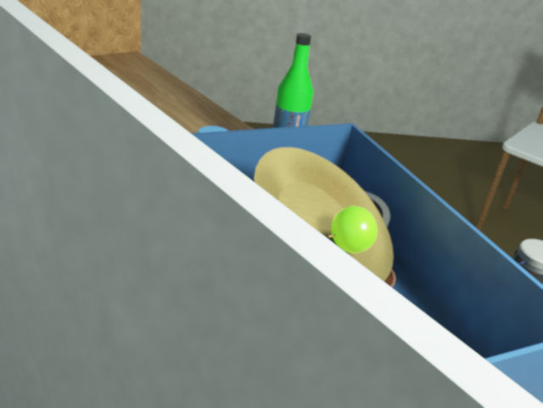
Q: I need the actual distance from the spot at pixel (x=288, y=118) to the spot at pixel (x=260, y=135), not the on-screen one. In centimeters, please. Reply in plain English.
A: The actual distance between the spot at pixel (x=288, y=118) and the spot at pixel (x=260, y=135) is close to 17.0 centimetres.
Q: I'm wondering how far the spot at pixel (x=8, y=60) is from the spot at pixel (x=505, y=233). In centimeters, please. Reply in plain English.
A: Between the spot at pixel (x=505, y=233) and the spot at pixel (x=8, y=60), the distance is 251.2 centimetres.
Q: Where along the depth axis is the spot at pixel (x=505, y=319), counting from the camera? In centimeters, please. Reply in plain English.
A: Looking through the camera, the spot at pixel (x=505, y=319) is about 81.6 centimetres away.
Q: Pick the farther one: the spot at pixel (x=260, y=135) or the spot at pixel (x=8, y=60). Reply in plain English.
A: Of the spot at pixel (x=260, y=135) and the spot at pixel (x=8, y=60), the one with the larger depth is the spot at pixel (x=260, y=135).
Q: what depth is the spot at pixel (x=505, y=233) at
In centimeters, please. Reply in plain English.
A: In camera coordinates, the spot at pixel (x=505, y=233) has a depth of 267.0 centimetres.
Q: Depth of the spot at pixel (x=508, y=329) from the viewer? In centimeters, please. Reply in plain English.
A: From the viewpoint of this photo, the spot at pixel (x=508, y=329) is 81.2 centimetres away.
Q: In this picture, how far from the camera is the spot at pixel (x=299, y=375)? In centimeters, please. Reply in plain English.
A: Looking through the camera, the spot at pixel (x=299, y=375) is about 29.3 centimetres away.
Q: does the spot at pixel (x=288, y=118) exceed 50 centimetres in distance from the camera
Answer yes or no.
A: Yes.
